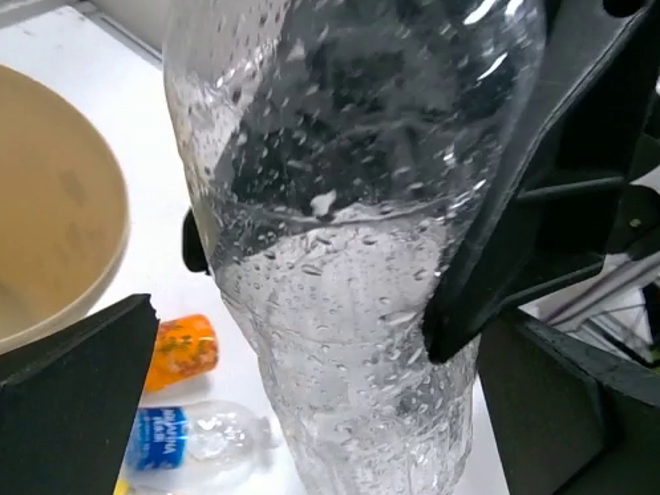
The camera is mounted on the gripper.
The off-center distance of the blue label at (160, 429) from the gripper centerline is 5.7 in left.
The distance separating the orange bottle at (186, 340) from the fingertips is 15.8 in.
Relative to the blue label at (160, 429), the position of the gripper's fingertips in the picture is higher.
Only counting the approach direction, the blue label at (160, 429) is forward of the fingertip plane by 3.3 in.
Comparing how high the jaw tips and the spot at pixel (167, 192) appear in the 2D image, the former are lower.
